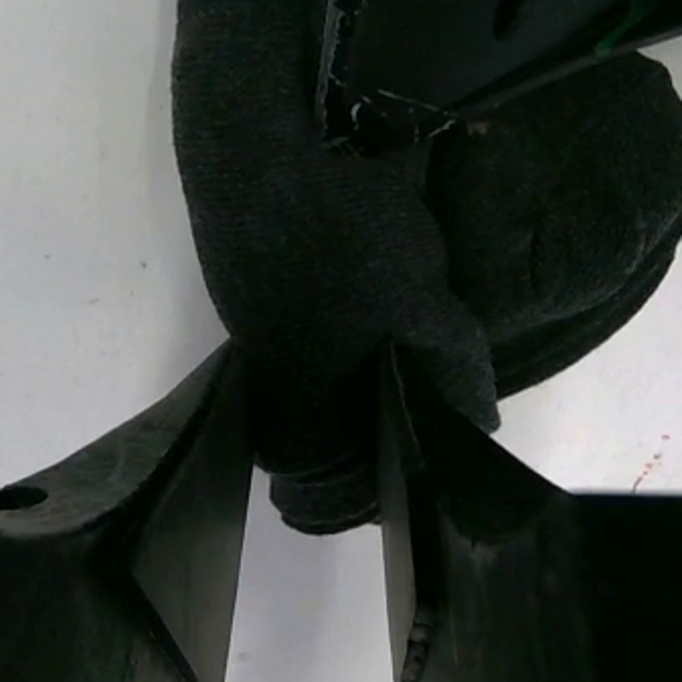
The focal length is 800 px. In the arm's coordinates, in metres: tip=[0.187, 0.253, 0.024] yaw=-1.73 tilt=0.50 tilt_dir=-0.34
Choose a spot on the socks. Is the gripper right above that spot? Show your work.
Socks: pixel (308, 239)
Spot straight below the gripper: (315, 353)
Error right in the picture ≈ -0.002 m
Error up in the picture ≈ 0.029 m
Picture right, in the arm's axes = (cos(yaw), sin(yaw)) = (cos(-1.73), sin(-1.73)) = (-0.159, -0.987)
Picture up, in the arm's axes = (-sin(yaw), cos(yaw)) = (0.987, -0.159)
Move = error right × picture right + error up × picture up = -0.002 × (-0.159, -0.987) + 0.029 × (0.987, -0.159) = (0.029, -0.003) m
Goal = tip + move = (0.187, 0.253) + (0.029, -0.003) = (0.216, 0.250) m
Length of the move = √(0.029² + (-0.003)²) = 0.029 m
Lined up (within 0.02 m)? 0.029 ≥ 0.02, so no
